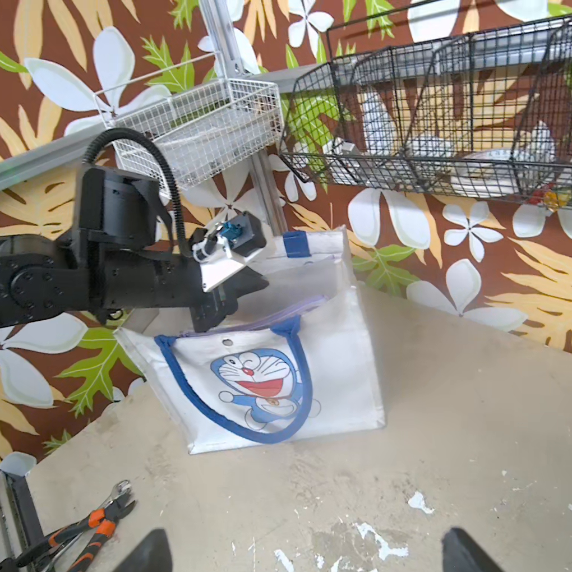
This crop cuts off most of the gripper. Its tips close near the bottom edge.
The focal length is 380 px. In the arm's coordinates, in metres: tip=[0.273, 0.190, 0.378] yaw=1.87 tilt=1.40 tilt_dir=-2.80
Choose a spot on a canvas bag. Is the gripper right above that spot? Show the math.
Canvas bag: at (350, 362)
Spot straight below the gripper: below the image
Gap right in the image ≈ 0.005 m
Gap up in the image ≈ 0.329 m
Image right, in the arm's axes = (cos(yaw), sin(yaw)) = (cos(1.87), sin(1.87)) = (-0.295, 0.956)
Image up, in the arm's axes = (-sin(yaw), cos(yaw)) = (-0.956, -0.295)
Move = gap right × image right + gap up × image up = 0.005 × (-0.295, 0.956) + 0.329 × (-0.956, -0.295) = (-0.316, -0.092) m
Goal = tip + move = (0.273, 0.190) + (-0.316, -0.092) = (-0.043, 0.098) m
Distance to move = √((-0.316)² + (-0.092)²) = 0.329 m
Lined up (within 0.02 m)? 0.329 ≥ 0.02, so no
